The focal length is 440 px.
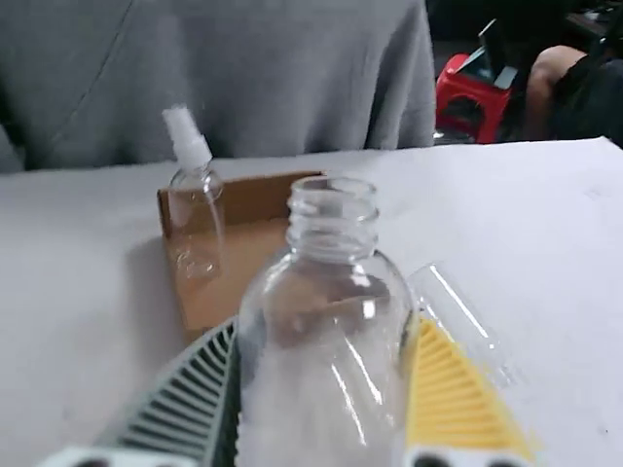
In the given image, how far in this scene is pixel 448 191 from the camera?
501 mm

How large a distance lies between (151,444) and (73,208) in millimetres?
396

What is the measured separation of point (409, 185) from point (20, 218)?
39.6 cm

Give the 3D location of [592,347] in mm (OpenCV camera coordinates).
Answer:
(232, 93, 366)

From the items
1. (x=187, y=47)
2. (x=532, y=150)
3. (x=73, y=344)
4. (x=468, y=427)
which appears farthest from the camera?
(x=532, y=150)

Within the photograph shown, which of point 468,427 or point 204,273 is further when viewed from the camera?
point 204,273

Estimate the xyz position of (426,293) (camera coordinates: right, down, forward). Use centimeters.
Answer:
(10.0, 5.1, 39.0)

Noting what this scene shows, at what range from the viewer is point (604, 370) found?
352mm

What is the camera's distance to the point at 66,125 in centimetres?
46.7

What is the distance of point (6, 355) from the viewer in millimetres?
315

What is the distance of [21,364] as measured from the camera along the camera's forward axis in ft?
1.02

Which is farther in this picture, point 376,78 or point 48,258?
point 376,78

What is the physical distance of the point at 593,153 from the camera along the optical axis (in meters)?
0.59

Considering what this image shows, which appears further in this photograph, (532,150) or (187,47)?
(532,150)

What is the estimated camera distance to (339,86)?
504mm

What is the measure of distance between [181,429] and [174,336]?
0.825 feet

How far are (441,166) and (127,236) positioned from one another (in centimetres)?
36.1

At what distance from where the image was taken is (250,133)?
513mm

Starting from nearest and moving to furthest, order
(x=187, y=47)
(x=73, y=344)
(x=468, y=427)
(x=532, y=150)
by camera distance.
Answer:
(x=468, y=427) → (x=73, y=344) → (x=187, y=47) → (x=532, y=150)

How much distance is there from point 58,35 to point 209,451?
444 millimetres

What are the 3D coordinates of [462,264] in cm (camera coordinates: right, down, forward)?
(14.3, 2.7, 42.2)

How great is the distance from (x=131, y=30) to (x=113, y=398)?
32.6cm

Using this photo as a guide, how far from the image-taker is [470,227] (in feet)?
1.51
